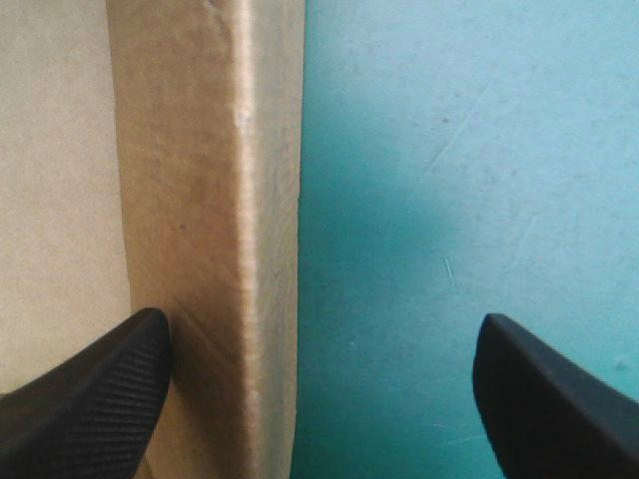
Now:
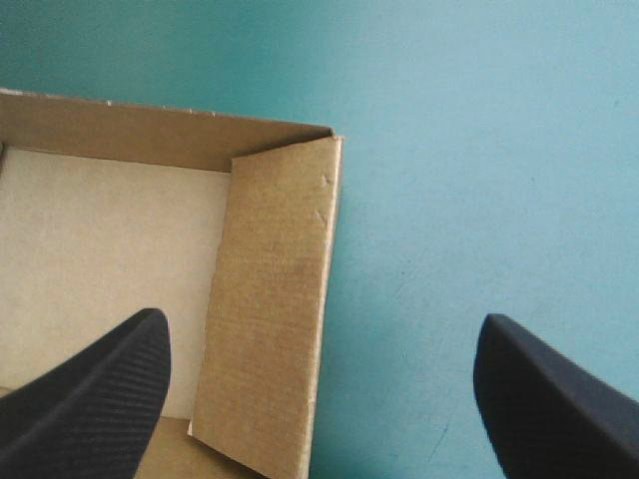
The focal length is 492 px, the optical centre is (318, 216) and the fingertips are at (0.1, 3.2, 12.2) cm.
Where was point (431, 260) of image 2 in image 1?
[504, 89]
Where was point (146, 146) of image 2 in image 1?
out of view
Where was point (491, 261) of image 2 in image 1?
[628, 78]
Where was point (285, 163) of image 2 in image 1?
out of view
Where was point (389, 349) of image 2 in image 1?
[423, 263]
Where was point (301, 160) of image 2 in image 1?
out of view
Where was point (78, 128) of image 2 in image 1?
out of view
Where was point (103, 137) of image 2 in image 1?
out of view
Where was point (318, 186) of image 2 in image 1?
out of view
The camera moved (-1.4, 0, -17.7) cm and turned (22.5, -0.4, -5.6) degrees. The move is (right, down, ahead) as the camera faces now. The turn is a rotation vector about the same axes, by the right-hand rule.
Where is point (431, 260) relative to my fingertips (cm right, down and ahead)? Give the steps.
In image 1: (504, 89)
Lens distortion: small
With the camera's turn undone = (504, 89) rotated by (-22.5, 0.4, 5.6) degrees = (507, 304)
Shift in x = 507 − 431 = 76 px
Pixels from centre = 507 − 318 = 189 px
Depth = (focal length × move right − pixels from centre × move ahead) / shift = (492 × (-1.4) − 189 × (-17.7)) / 76 = (-688.8 − (-3345.3)) / 76 = 2656.5 / 76 = 35.0 cm
Right of the camera = (x − centre x) × depth / focal length = (431 − 318) × 35.0 / 492 = 8.0 cm
Down from the camera = (y − centre y) × depth / focal length = (260 − 216) × 35.0 / 492 = 3.1 cm
Offset = (right, down, depth) − fingertips = (8.0, 3.1, 35.0) − (0.1, 3.2, 12.2) = (7.9, -0.1, 22.8) cm
Between the fingers? no
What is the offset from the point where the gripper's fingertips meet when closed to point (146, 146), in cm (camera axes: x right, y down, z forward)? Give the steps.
In image 1: out of view, so can't triangulate
Depth by eye ≈ 33.0 cm
Right of the camera = (x − centre x) × depth / focal length = (146 − 318) × 33.0 / 492 = -11.5 cm
Down from the camera = (y − centre y) × depth / focal length = (146 − 216) × 33.0 / 492 = -4.7 cm
Offset = (right, down, depth) − fingertips = (-11.5, -4.7, 33.0) − (0.1, 3.2, 12.2) = (-11.6, -7.9, 20.8) cm
Between the fingers? no
